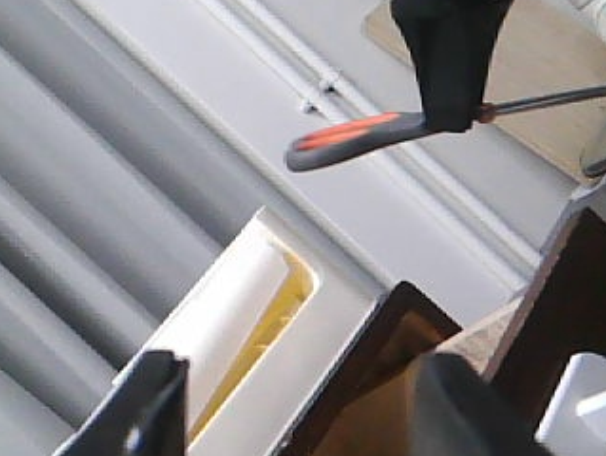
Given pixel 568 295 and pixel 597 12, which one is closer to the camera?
pixel 568 295

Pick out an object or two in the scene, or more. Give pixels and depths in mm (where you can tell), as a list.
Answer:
- scissors (415, 128): 477 mm
- wooden cutting board (546, 82)
- wooden cabinet (603, 323): 331 mm

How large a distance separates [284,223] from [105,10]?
0.79 meters

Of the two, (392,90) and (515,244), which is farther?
(392,90)

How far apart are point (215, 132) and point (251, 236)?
0.71 m

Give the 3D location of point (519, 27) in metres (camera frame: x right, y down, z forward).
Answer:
(0.334, -0.309, 1.425)

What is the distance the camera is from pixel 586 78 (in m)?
1.41

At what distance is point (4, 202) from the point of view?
0.97 m

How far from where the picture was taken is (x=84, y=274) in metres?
0.97

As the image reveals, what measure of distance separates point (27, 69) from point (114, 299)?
32.2cm

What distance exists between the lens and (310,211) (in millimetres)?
1111

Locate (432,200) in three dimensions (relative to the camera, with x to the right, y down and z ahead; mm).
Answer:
(162, -35, 1171)

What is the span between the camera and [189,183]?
3.652 feet

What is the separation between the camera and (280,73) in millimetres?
1194

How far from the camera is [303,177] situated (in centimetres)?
112.3

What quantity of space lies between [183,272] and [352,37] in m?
0.48

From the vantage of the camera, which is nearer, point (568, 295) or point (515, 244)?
point (568, 295)

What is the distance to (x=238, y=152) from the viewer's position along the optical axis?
114.4cm
